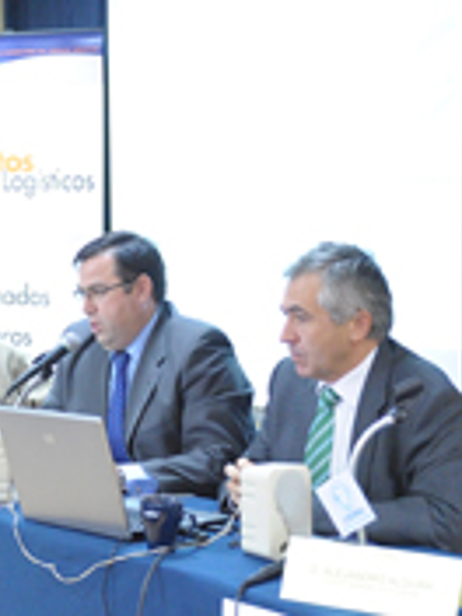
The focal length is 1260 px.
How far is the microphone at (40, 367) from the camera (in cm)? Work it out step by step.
Edges: (76, 332), (8, 402)
Real size across the line of sight ≈ 19.1 cm
Size in pixels = √((76 - 8)² + (402 - 332)²) = 98 px
Distance = focal length · real size / size in pixels = 1260 · 19.1 / 98 = 245.6 cm
